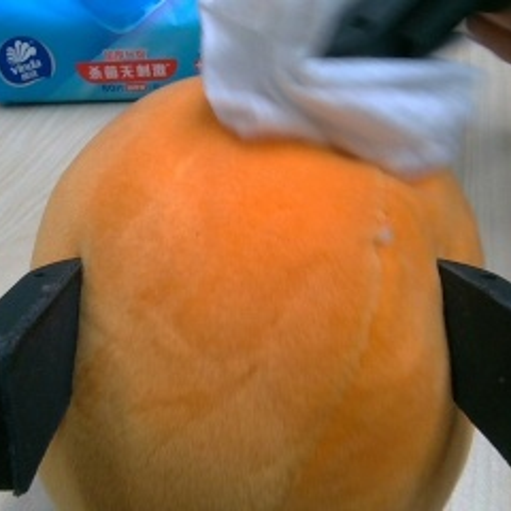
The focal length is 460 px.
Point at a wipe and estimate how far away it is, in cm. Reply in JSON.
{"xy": [380, 107], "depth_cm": 8.8}
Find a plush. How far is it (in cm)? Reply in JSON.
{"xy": [262, 401], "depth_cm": 7.1}
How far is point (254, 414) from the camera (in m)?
0.071
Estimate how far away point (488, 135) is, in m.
0.263
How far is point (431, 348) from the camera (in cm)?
8.0
